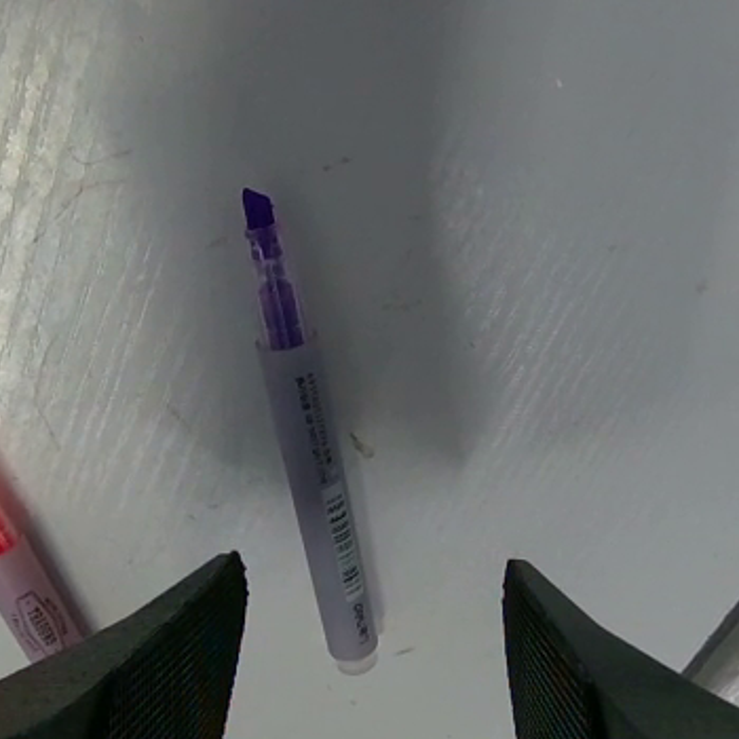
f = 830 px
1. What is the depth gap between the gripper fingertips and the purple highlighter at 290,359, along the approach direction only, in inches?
1.0 inches.
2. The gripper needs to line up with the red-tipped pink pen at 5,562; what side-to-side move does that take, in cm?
7.1 centimetres left.
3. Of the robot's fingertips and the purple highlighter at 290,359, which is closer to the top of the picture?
The purple highlighter at 290,359.
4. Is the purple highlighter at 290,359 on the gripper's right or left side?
Left.
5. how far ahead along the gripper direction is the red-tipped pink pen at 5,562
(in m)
0.005 metres.
